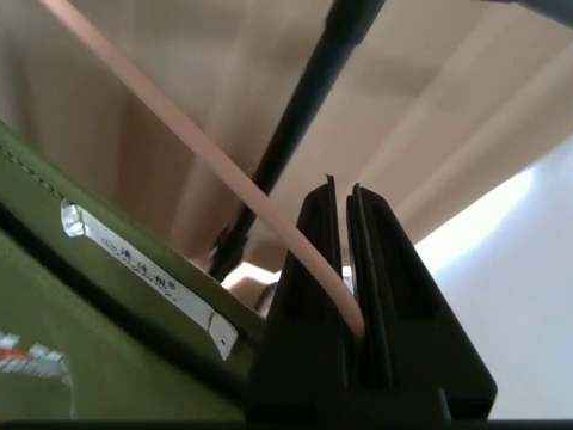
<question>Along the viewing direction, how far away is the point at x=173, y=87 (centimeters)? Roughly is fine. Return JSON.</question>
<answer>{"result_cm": 53}</answer>
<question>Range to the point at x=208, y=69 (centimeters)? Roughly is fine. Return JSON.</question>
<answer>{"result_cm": 51}</answer>
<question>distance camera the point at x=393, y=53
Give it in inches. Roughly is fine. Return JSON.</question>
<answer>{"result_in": 22}</answer>
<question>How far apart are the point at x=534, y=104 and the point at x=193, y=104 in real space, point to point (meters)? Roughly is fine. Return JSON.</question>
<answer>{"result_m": 0.61}</answer>
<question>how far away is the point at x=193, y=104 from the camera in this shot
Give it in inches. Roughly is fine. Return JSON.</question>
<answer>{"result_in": 22}</answer>
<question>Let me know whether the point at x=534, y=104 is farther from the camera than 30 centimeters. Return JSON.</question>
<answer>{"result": true}</answer>
